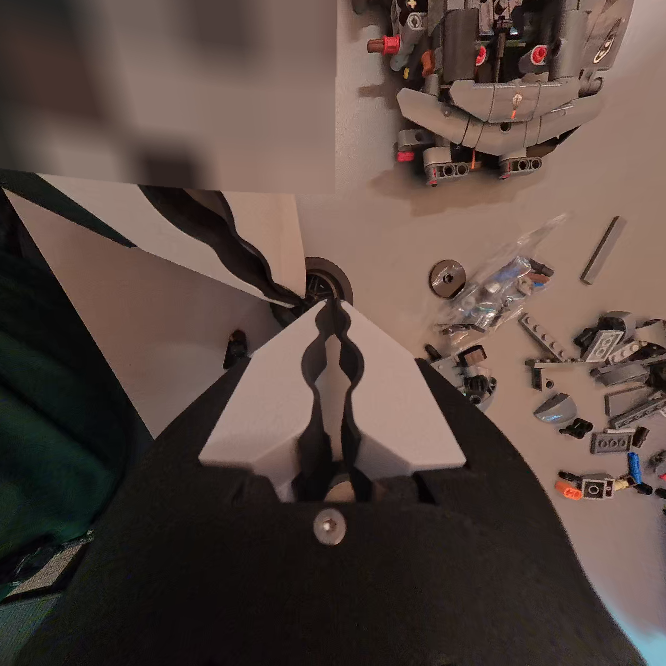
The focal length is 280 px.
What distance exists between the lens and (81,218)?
0.09 m

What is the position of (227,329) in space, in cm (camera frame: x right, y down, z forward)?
(-6.3, -0.2, 16.7)

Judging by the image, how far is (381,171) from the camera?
0.17 metres

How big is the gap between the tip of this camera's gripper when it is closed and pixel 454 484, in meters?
0.11

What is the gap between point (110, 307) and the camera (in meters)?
0.16

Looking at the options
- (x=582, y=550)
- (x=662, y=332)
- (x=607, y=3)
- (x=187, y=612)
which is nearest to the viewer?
(x=187, y=612)

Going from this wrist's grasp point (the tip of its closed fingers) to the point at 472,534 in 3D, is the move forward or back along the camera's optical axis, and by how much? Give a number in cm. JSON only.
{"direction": "back", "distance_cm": 10.4}

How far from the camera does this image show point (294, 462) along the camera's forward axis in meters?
0.07

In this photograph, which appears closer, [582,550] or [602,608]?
[602,608]

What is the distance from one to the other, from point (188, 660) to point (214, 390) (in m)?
0.06

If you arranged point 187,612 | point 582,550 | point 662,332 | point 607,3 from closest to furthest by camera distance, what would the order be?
point 187,612, point 607,3, point 662,332, point 582,550

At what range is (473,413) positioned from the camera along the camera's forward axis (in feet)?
0.25

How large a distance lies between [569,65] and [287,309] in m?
0.18

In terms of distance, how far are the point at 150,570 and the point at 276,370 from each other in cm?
5.3

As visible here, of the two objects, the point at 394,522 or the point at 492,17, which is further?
the point at 492,17

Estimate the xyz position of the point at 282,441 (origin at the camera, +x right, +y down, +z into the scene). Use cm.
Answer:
(-1.2, 2.6, 6.8)

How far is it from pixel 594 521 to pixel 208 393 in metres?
0.30

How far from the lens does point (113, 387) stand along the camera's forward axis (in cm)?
26.9

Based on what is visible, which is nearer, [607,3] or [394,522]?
[394,522]

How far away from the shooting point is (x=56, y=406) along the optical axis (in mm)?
221

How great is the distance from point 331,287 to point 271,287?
4.4 centimetres

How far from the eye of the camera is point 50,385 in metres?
0.22

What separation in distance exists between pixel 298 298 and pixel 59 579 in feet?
1.53

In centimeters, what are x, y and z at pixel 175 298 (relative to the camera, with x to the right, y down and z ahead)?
(-9.1, -2.0, 16.1)

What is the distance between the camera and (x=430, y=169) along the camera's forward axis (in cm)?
15.1

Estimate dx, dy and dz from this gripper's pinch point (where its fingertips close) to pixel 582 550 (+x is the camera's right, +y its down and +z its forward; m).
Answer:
(0.196, 0.186, 0.068)

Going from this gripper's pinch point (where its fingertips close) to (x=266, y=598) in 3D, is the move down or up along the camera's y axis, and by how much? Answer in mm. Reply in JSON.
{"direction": "down", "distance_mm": 54}
